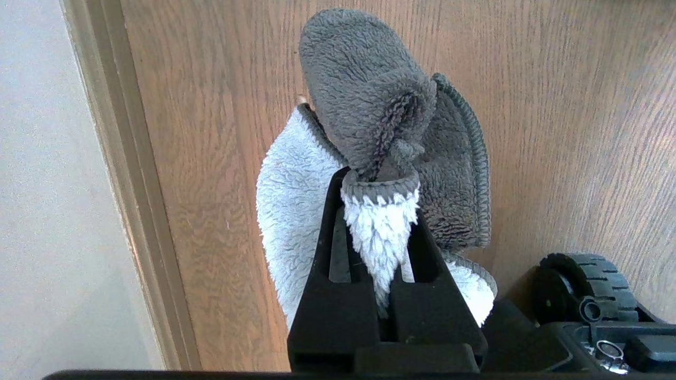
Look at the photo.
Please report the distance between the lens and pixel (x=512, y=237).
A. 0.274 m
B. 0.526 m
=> B. 0.526 m
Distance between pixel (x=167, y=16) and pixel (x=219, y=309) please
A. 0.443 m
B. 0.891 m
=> A. 0.443 m
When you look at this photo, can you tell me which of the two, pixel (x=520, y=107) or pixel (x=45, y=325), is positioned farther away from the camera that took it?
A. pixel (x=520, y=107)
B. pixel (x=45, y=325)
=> A. pixel (x=520, y=107)
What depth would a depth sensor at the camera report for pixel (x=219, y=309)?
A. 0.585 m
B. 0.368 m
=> A. 0.585 m
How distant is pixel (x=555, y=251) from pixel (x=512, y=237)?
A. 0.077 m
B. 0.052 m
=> A. 0.077 m
